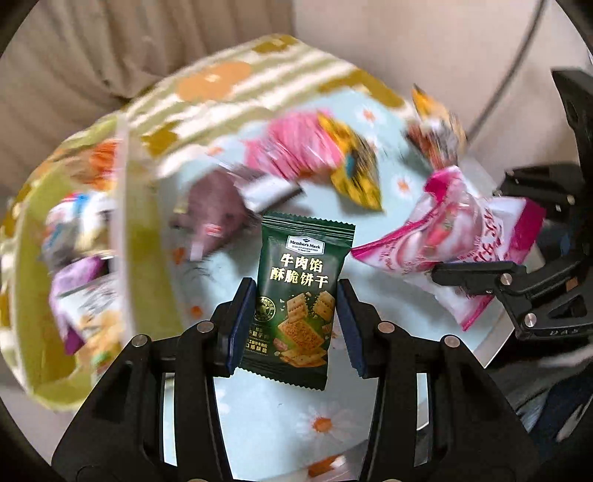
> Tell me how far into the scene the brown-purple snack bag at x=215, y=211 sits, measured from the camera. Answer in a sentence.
The distance between the lens and the brown-purple snack bag at x=215, y=211 is 183 mm.
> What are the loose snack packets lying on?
A light blue daisy-print surface
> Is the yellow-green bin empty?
No, there are several snack packets in it.
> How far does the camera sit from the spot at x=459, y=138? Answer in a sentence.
Judging by eye, the spot at x=459, y=138 is 221 mm from the camera.
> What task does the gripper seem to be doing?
It seems to be picking up snack packets and sorting them into a bin.
